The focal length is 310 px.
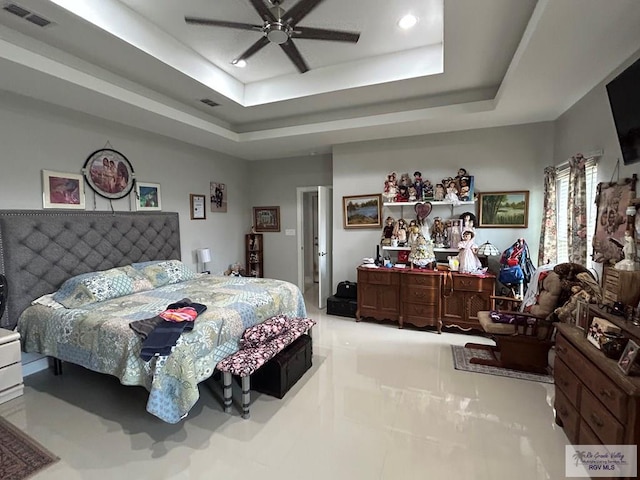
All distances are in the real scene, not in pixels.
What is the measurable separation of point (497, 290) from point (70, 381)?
16.4ft

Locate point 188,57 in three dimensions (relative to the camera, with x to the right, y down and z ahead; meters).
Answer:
(-1.31, -1.82, 3.09)

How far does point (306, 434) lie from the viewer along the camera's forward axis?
2.20 meters

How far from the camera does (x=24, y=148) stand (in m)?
3.00

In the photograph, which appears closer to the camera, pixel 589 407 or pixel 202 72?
pixel 589 407

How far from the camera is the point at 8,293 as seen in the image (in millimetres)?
2809

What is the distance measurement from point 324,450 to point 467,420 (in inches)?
44.2

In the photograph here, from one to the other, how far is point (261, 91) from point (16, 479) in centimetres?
402

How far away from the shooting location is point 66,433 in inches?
87.4

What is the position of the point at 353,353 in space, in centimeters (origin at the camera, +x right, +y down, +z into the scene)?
(38, 129, 351)

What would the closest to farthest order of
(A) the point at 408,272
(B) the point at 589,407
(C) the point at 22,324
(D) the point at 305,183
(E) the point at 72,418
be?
1. (B) the point at 589,407
2. (E) the point at 72,418
3. (C) the point at 22,324
4. (A) the point at 408,272
5. (D) the point at 305,183

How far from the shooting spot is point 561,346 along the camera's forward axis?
7.24 ft

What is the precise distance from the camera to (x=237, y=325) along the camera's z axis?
2662 millimetres

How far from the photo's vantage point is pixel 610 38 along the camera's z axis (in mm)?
2053

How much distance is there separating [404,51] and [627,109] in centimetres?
192

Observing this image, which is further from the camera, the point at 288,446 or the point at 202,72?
the point at 202,72

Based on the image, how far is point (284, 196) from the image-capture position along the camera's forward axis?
6.00m

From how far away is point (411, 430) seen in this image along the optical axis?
2.24 metres

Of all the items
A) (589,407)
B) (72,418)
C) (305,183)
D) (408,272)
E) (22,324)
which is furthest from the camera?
(305,183)

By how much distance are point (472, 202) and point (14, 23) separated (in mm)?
4817

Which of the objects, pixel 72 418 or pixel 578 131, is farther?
pixel 578 131

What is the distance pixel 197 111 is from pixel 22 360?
330cm

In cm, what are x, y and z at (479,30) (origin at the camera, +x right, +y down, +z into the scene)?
(123, -162, 239)
